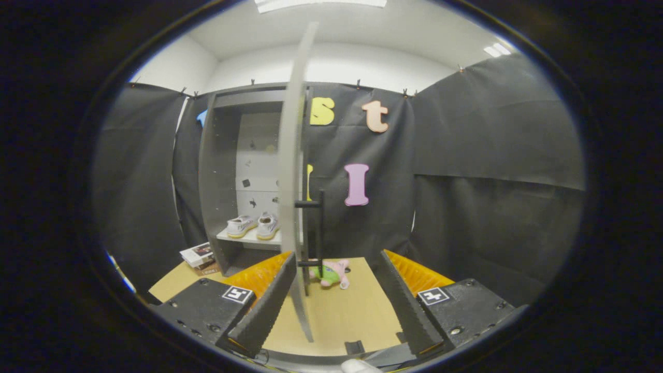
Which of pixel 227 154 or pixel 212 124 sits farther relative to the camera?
pixel 227 154

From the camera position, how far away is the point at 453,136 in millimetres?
738

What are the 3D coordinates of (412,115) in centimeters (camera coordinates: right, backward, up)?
(58.3, -109.1, 68.5)

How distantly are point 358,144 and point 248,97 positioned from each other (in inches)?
30.85

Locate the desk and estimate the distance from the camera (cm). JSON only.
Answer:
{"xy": [352, 311], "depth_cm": 52.5}

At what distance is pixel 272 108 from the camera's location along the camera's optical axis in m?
0.585

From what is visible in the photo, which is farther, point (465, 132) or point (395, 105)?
point (395, 105)

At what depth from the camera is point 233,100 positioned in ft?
1.421

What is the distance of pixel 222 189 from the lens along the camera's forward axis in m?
0.614

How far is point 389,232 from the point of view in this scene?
1.191 metres

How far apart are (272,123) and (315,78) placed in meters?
0.691

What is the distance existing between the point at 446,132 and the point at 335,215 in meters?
0.934

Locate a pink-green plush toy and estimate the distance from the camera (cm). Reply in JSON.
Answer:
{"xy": [332, 273], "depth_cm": 70.9}

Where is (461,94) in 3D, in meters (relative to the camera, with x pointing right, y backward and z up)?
(0.708, -0.597, 0.645)

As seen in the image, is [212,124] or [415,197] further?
[415,197]

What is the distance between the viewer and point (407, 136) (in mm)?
1115

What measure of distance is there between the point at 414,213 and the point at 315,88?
128.1 cm

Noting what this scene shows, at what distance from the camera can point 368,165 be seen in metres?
1.106

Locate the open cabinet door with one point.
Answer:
(293, 176)

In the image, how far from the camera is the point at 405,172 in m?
1.144
